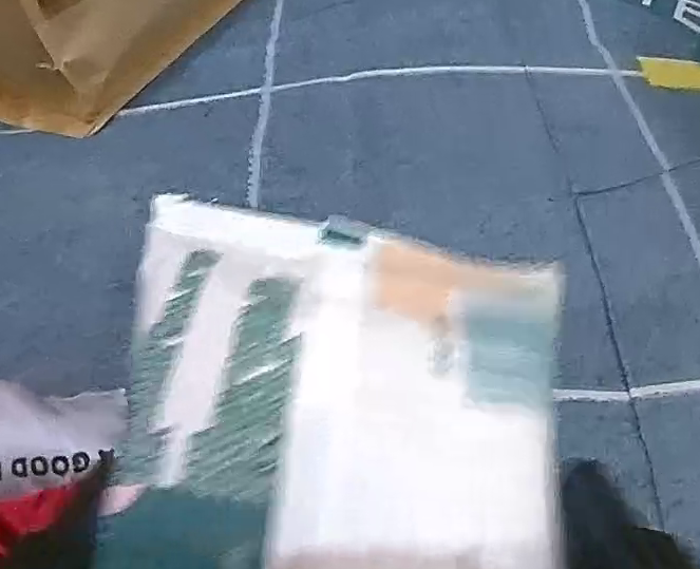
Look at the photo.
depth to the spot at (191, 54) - 9.3 in
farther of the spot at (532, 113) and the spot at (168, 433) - the spot at (532, 113)
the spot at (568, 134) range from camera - 7.5 in
